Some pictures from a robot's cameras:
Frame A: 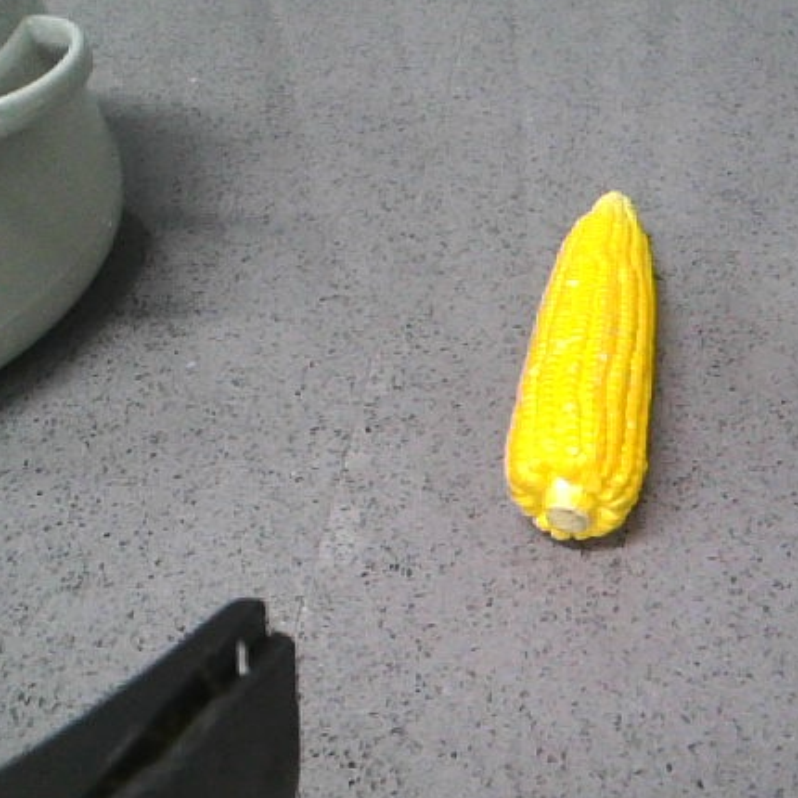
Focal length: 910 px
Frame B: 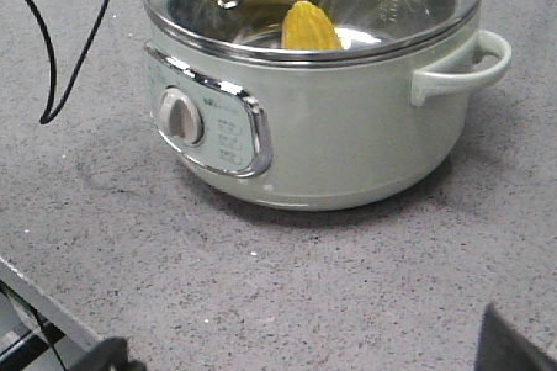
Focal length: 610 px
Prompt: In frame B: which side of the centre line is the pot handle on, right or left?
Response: right

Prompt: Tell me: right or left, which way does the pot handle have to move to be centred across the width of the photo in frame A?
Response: right

